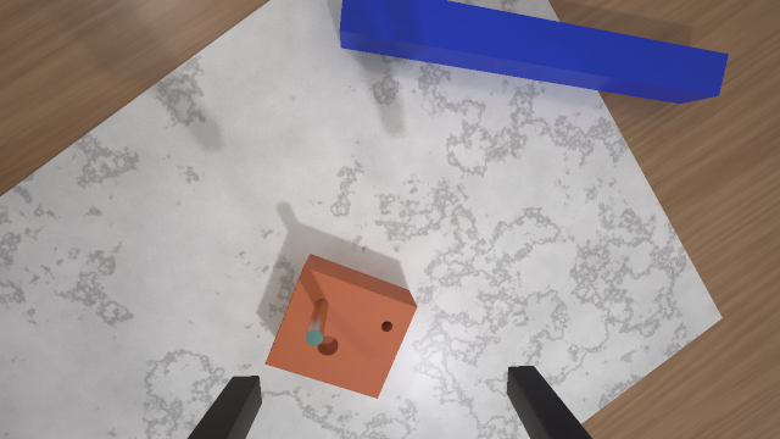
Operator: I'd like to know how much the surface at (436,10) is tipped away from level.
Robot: roughly 0 deg
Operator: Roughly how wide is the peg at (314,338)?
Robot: roughly 0.8 cm
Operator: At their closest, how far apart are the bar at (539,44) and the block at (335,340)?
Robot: roughly 12.4 cm
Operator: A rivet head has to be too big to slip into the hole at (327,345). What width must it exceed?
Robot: roughly 1.2 cm
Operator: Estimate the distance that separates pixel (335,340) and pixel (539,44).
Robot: roughly 20.2 cm
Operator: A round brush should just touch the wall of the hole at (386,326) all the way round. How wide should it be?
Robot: roughly 0.6 cm
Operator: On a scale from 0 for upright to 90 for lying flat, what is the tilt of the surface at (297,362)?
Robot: roughly 90 deg
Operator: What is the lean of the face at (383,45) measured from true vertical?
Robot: roughly 0 deg
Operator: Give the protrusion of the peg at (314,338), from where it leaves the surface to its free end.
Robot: roughly 3.7 cm
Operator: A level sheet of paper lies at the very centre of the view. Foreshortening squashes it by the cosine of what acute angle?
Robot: roughly 10 deg
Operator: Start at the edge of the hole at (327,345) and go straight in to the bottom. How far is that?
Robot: roughly 0.6 cm
